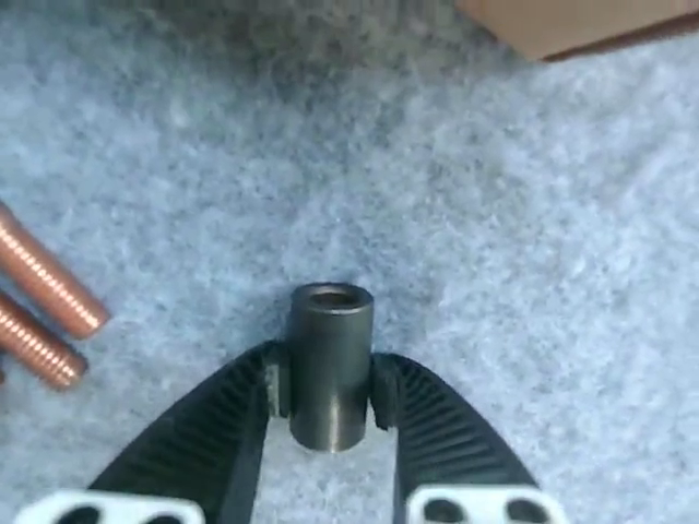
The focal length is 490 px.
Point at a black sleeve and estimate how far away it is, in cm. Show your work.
Pixel: (330, 347)
Endpoints: (322, 450), (331, 283)
Size in pixels = sqrt((331 - 322)**2 + (450 - 283)**2) = 167 px
Physical size ~ 3.8 cm
Depth = focal length * physical size / size in pixels = 490 * 3.8 / 167 = 11.1 cm
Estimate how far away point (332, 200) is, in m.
0.106
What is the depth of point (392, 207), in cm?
10.8
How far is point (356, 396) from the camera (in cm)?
11.0
